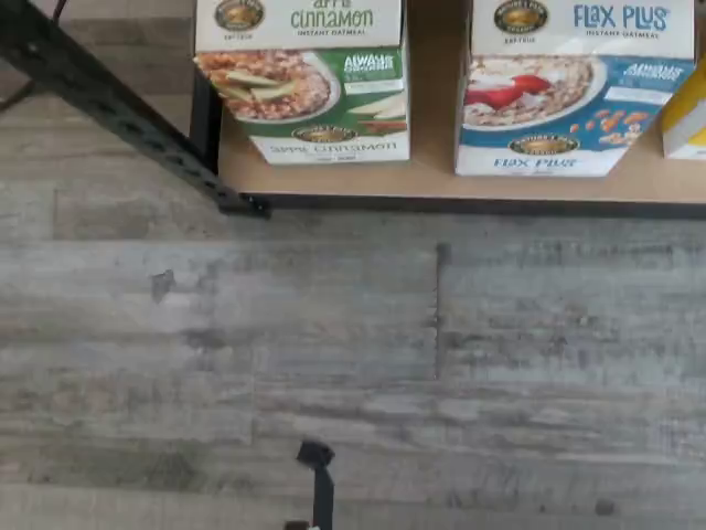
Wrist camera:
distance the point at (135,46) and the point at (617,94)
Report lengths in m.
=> Straight line: 0.514 metres.
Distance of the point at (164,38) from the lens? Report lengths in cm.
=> Its depth is about 70.7 centimetres.
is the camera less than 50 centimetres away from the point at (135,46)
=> nope
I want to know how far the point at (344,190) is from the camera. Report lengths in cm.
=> Somewhere near 58.7 centimetres.
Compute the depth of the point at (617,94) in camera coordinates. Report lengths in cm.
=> Its depth is about 41.1 centimetres.
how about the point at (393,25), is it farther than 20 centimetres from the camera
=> yep
